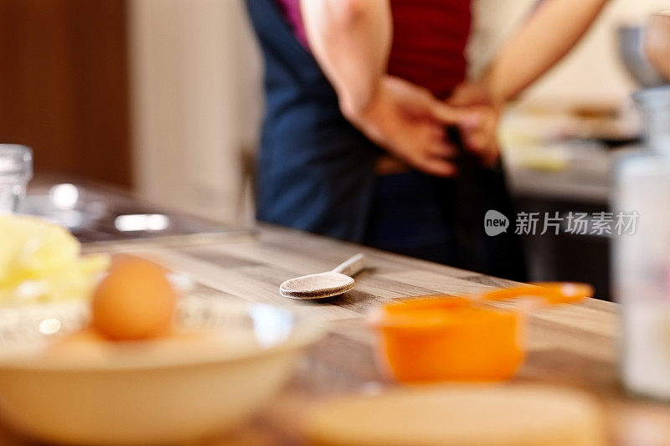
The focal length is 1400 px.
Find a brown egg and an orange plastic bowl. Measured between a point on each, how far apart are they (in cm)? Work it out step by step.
Brown egg: pixel (133, 301), depth ≈ 72.4 cm
Orange plastic bowl: pixel (448, 340), depth ≈ 75.8 cm
Offset across the image ≈ 16.7 cm
Depth offset = 75.8 − 72.4 = 3.4 cm
Total distance = √(offset across the image² + depth offset²) = √(16.7² + 3.4²) = 17.0 cm
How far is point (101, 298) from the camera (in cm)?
73.0
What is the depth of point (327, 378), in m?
0.797
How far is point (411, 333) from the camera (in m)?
0.761
